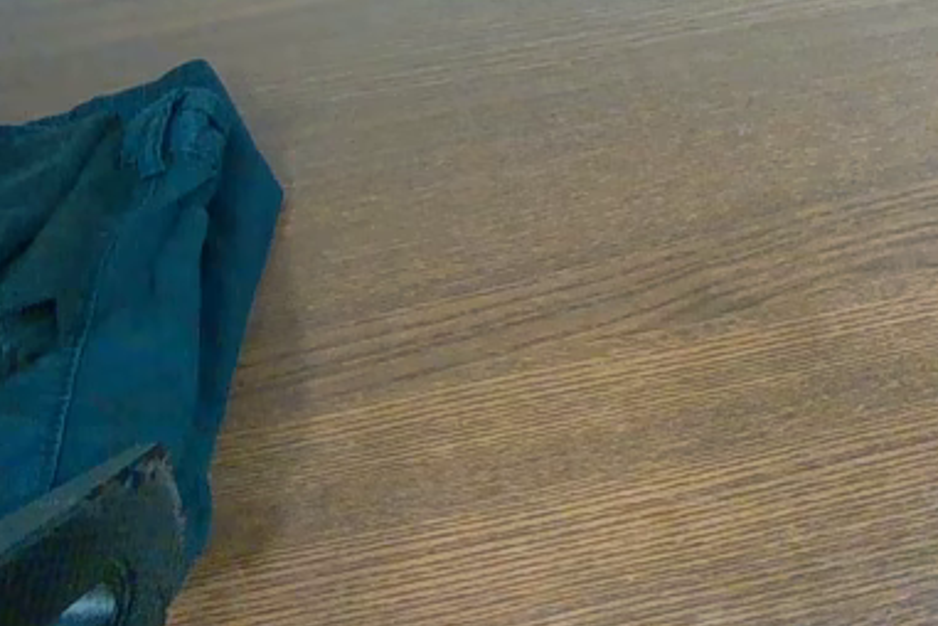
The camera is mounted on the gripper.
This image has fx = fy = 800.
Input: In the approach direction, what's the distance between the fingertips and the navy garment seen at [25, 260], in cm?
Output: About 14.7 cm.
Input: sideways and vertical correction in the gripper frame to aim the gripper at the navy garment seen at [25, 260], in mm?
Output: You'd move 174 mm to the left and 56 mm down.
